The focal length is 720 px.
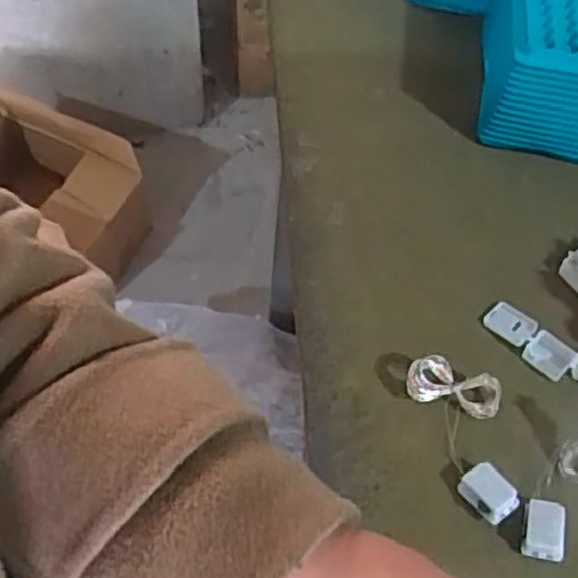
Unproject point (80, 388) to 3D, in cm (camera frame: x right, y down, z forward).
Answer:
(-7.0, 3.4, 24.3)

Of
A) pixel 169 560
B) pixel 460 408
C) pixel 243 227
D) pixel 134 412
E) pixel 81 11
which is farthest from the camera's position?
pixel 243 227

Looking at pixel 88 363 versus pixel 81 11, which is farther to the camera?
pixel 81 11

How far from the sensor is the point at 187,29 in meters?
1.160

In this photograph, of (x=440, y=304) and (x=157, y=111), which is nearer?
(x=440, y=304)

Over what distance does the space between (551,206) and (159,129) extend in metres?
0.977

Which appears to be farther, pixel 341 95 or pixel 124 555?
pixel 341 95

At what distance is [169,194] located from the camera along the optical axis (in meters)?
1.394

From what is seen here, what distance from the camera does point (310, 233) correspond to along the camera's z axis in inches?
17.75

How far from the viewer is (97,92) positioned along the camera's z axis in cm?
124.9

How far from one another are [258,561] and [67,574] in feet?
0.205

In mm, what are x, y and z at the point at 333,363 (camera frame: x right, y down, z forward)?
(25, 42, 409)

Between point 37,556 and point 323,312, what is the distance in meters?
0.235

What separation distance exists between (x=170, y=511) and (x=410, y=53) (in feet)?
1.362

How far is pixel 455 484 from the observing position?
382mm

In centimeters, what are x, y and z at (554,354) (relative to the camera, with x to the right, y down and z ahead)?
(15.3, 3.8, 41.3)

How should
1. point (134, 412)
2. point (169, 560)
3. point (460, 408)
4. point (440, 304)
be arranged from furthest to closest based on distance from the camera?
point (440, 304)
point (460, 408)
point (134, 412)
point (169, 560)

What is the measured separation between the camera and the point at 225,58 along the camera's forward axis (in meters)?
1.459

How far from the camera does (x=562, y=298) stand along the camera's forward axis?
1.442 ft

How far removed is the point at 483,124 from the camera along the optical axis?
1.605 feet

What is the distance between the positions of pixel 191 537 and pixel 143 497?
20mm

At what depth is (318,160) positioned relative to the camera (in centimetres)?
47.9

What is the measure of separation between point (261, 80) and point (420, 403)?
42.62 inches
